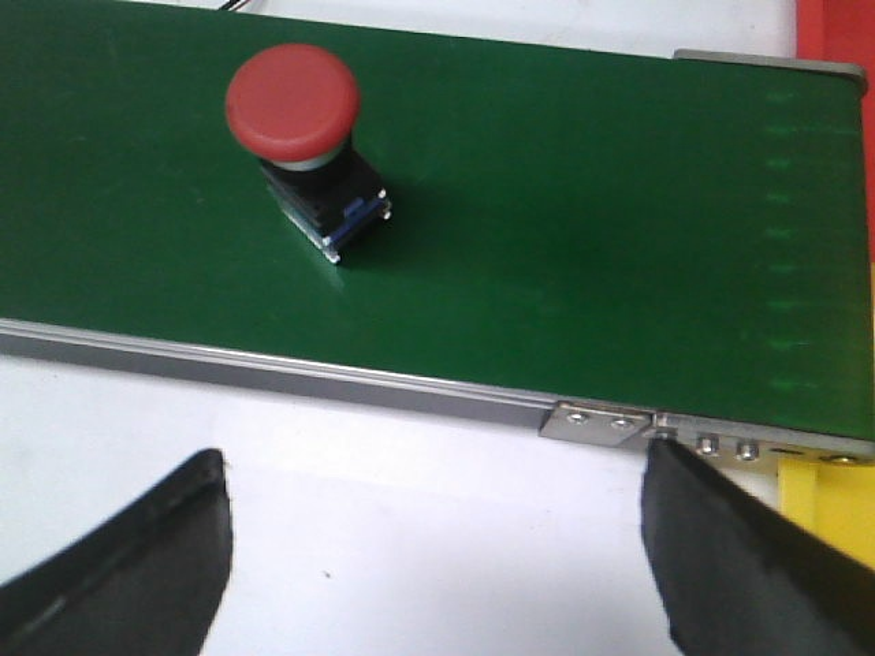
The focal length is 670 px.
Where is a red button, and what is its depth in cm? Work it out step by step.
Location: (293, 96)
Edges: (226, 103), (358, 103)
Size in the image = 358 - 226 = 132 px
True size ≈ 3.7 cm
Depth = focal length * true size / size in the image = 670 * 3.7 / 132 = 18.8 cm
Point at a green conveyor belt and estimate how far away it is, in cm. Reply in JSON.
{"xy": [618, 228], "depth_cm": 25.9}
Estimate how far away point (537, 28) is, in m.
0.37
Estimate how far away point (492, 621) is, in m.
0.28
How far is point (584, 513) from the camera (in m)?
0.29
